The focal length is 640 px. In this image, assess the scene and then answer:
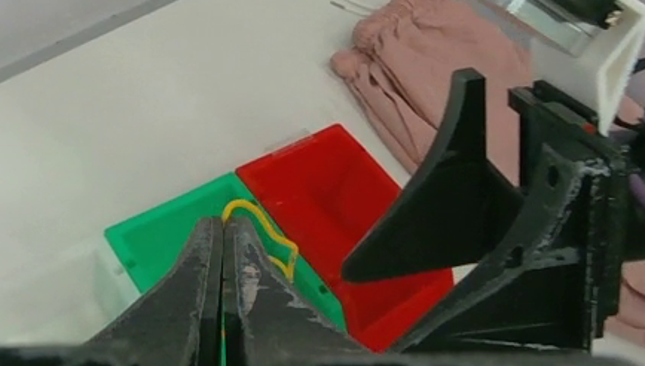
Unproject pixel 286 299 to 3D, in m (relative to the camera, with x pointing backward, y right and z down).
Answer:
(-0.095, -0.006, 0.017)

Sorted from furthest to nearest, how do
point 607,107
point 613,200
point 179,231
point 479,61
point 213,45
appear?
point 479,61 > point 213,45 > point 179,231 > point 607,107 > point 613,200

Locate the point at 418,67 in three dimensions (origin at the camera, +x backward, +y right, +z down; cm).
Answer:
(-72.4, 10.4, -12.8)

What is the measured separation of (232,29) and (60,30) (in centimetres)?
20.0

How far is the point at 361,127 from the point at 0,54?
1.280ft

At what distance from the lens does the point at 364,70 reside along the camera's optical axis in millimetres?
721

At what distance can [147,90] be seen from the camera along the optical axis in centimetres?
65.9

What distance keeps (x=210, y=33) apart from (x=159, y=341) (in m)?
0.695

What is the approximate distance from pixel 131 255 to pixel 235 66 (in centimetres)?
32.1

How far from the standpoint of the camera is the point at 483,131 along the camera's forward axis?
1.042 ft

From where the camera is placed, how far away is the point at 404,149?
68.7 centimetres

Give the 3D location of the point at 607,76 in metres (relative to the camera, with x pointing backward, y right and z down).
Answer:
(-0.252, 0.105, -0.040)

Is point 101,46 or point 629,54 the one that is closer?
point 629,54

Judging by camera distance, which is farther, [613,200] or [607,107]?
[607,107]

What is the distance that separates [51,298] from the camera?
0.461 meters

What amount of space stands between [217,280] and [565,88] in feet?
0.687

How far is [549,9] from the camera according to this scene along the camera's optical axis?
9.60 inches

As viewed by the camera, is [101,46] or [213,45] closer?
[101,46]

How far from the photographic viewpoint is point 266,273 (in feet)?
0.345

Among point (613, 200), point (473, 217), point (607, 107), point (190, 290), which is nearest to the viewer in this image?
point (190, 290)

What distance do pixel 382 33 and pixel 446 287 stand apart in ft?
1.003

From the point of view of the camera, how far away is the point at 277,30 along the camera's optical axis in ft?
2.523

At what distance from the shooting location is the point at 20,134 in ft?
1.907
